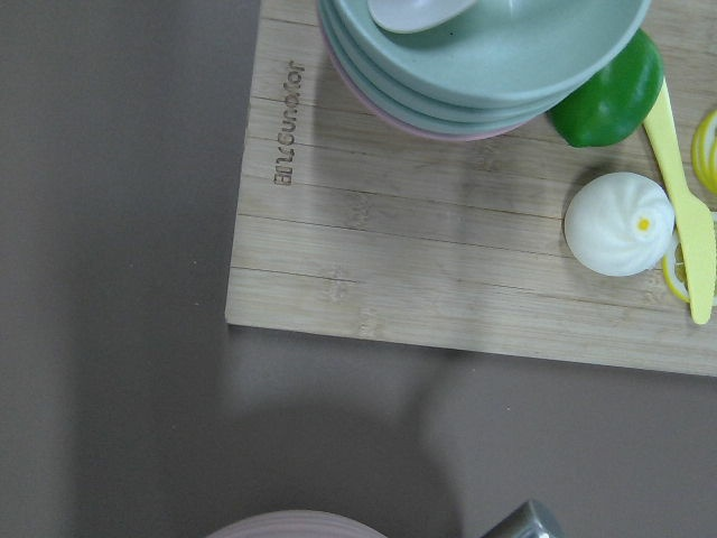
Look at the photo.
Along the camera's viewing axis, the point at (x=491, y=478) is 328 mm out.
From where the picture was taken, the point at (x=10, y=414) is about 306 mm away.
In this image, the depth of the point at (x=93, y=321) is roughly 306 mm.
